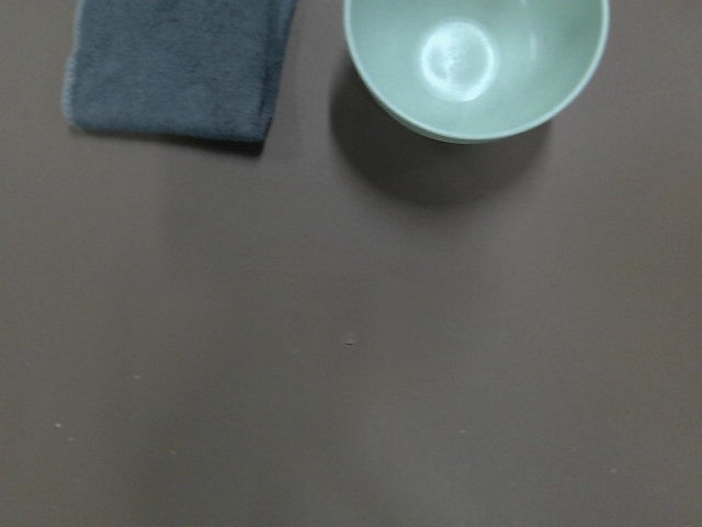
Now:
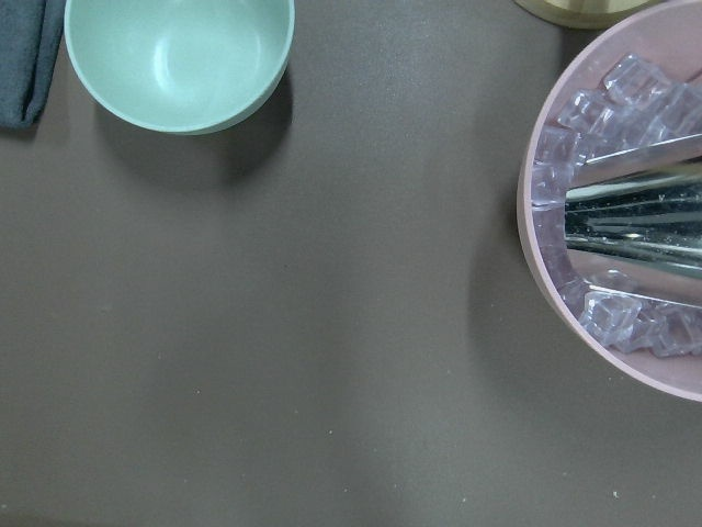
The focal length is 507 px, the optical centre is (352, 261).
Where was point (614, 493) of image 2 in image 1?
out of view
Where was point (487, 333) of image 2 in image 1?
out of view
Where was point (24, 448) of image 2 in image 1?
[264, 501]
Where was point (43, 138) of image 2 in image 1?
[272, 153]
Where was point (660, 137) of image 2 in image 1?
out of view
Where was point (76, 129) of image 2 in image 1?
[309, 142]
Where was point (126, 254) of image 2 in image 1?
[372, 279]
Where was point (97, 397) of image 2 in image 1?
[346, 441]
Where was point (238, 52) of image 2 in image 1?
[490, 55]
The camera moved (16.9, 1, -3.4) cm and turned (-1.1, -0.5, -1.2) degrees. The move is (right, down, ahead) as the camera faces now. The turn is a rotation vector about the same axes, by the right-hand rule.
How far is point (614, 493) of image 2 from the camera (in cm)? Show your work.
In image 1: out of view, so can't triangulate
Depth: about 33.1 cm
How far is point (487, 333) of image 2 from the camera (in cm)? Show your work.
In image 1: out of view, so can't triangulate
Depth: about 33.8 cm
